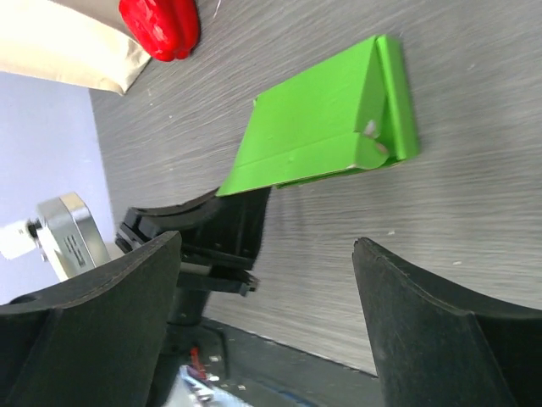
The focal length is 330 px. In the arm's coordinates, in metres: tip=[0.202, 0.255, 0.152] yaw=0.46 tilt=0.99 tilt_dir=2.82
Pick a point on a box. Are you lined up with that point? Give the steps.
Box: at (322, 127)
Where the gripper would land if lowered straight down: (408, 197)
Gap right in the image ≈ -0.029 m
Gap up in the image ≈ 0.049 m
Image right, in the arm's axes = (cos(yaw), sin(yaw)) = (cos(0.46), sin(0.46)) = (0.896, 0.444)
Image up, in the arm's axes = (-sin(yaw), cos(yaw)) = (-0.444, 0.896)
Move = gap right × image right + gap up × image up = -0.029 × (0.896, 0.444) + 0.049 × (-0.444, 0.896) = (-0.048, 0.031) m
Goal = tip + move = (0.202, 0.255) + (-0.048, 0.031) = (0.154, 0.286) m
Distance to move = √((-0.048)² + 0.031²) = 0.057 m
Lined up (within 0.02 m)? 0.057 ≥ 0.02, so no
